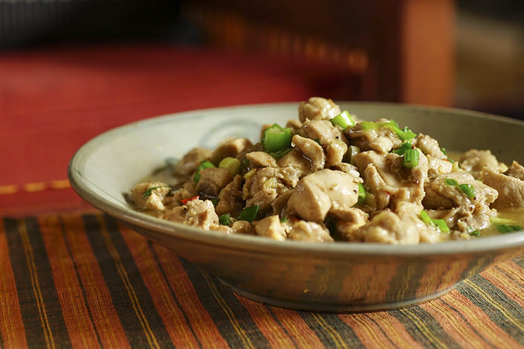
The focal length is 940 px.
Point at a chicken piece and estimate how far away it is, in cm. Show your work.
Location: (392, 178)
Endpoints: (355, 163), (425, 193)
Apparent size = √((425 − 355)² + (193 − 163)²) = 76 px
Actual size ≈ 3.7 cm
Depth = focal length × actual size ÷ apparent size = 940 × 3.7 ÷ 76 = 45.8 cm
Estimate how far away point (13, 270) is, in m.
0.490
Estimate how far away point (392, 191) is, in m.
0.448
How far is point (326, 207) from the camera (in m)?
0.427
